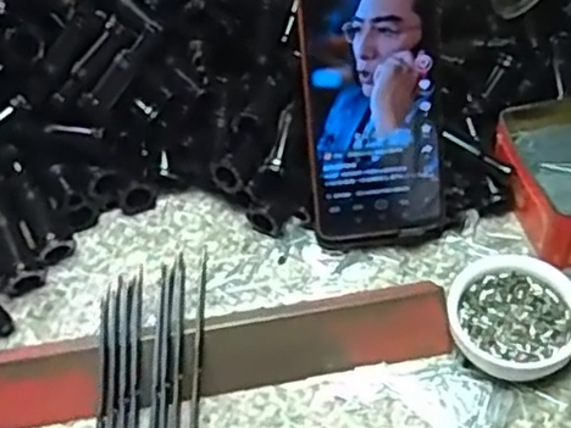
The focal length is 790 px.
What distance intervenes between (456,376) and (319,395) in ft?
0.246

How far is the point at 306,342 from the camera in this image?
1.445 ft

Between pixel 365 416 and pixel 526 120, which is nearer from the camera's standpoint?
pixel 365 416

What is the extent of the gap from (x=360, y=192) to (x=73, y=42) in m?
0.208

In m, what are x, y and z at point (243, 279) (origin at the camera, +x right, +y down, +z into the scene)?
(-0.024, 0.039, 0.490)

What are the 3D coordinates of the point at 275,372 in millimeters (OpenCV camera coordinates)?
(-4, 85, 439)

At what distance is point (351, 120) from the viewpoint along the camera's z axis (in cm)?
45.0

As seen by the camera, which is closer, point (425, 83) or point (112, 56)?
point (425, 83)

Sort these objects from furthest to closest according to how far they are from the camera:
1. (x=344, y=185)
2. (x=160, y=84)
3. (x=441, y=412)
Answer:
(x=160, y=84) → (x=344, y=185) → (x=441, y=412)

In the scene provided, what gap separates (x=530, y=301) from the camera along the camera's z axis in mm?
445

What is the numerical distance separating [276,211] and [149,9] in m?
0.156

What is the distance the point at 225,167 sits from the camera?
496 millimetres

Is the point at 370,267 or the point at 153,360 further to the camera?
the point at 370,267

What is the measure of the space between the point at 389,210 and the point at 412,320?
0.071 metres

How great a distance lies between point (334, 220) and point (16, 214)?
19.4 centimetres

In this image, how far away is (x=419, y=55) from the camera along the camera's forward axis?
0.437m

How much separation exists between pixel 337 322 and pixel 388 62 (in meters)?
0.148

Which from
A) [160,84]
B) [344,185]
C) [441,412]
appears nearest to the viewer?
[441,412]

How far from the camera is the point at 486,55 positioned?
1.793 ft

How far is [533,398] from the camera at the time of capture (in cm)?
41.8

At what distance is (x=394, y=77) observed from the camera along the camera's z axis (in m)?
0.442

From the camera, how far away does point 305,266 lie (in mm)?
490

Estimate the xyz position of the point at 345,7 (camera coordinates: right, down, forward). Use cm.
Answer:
(3.4, -11.4, 42.6)
